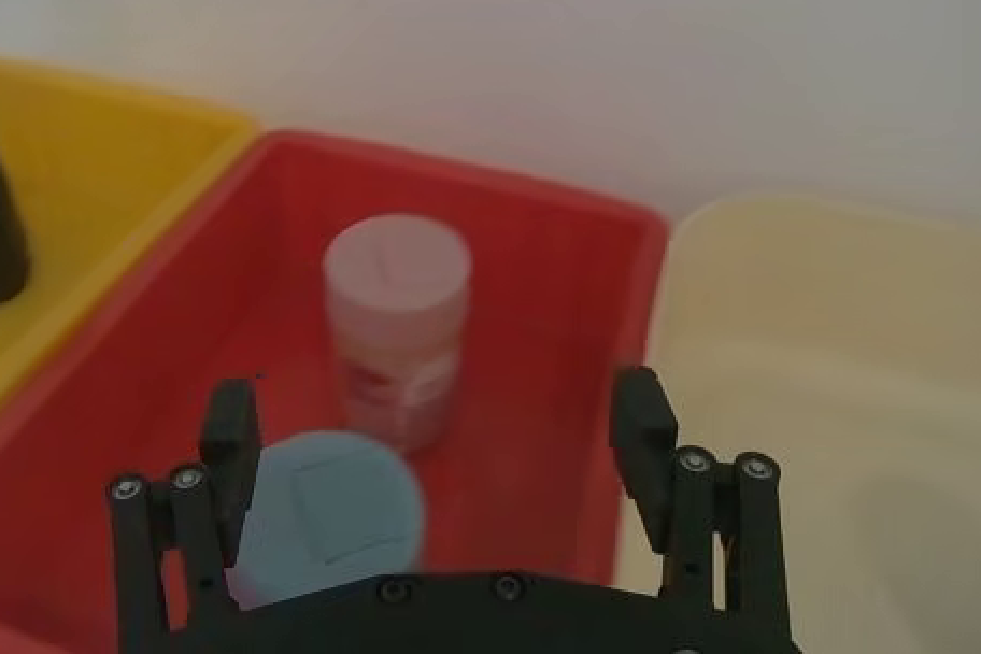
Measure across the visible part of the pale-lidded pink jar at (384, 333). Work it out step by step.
Real span: about 4.7 cm
Opposite edges: (332, 333), (461, 333)
Span in the image = 461 - 332 = 129 px
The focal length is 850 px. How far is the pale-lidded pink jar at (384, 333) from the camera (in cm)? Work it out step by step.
Distance from the camera = focal length * real span / span in the image = 850 * 4.7 / 129 = 31.0 cm
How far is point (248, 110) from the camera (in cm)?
47.7
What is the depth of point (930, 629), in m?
0.29
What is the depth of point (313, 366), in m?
0.38
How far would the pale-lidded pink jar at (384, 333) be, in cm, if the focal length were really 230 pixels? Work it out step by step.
Distance from the camera = focal length * real span / span in the image = 230 * 4.7 / 129 = 8.4 cm
